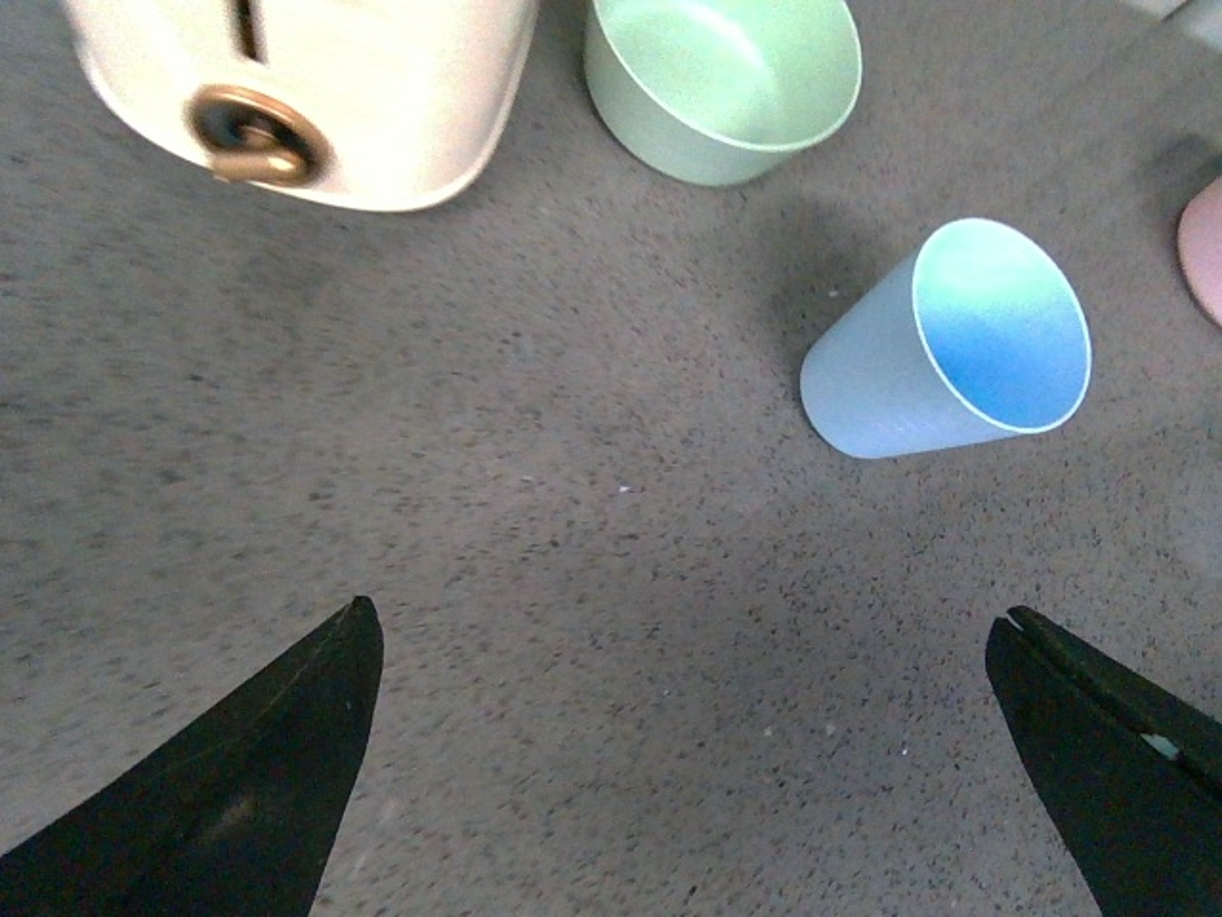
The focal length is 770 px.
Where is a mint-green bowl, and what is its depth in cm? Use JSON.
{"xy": [715, 90], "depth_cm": 34.3}
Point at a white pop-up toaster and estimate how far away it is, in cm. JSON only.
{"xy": [346, 104], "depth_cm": 20.2}
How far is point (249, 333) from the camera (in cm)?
25.0
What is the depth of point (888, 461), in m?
0.330
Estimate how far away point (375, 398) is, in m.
0.259
